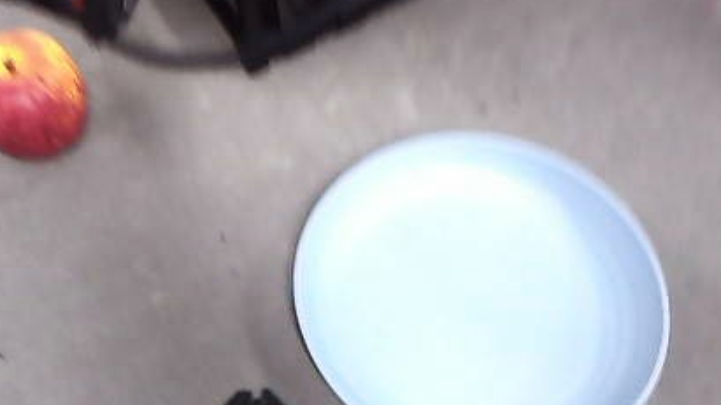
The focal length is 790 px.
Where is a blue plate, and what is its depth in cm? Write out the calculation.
Location: (483, 298)
Opposite edges: (301, 241), (662, 361)
Span in the image = sqrt((662 - 301)^2 + (361 - 241)^2) = 380 px
True span: about 19.9 cm
Distance from the camera = focal length * true span / span in the image = 790 * 19.9 / 380 = 41.4 cm
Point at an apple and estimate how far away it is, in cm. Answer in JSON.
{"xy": [20, 83], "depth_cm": 47.0}
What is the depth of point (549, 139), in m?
0.503
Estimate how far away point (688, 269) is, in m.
0.456
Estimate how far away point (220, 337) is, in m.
0.452
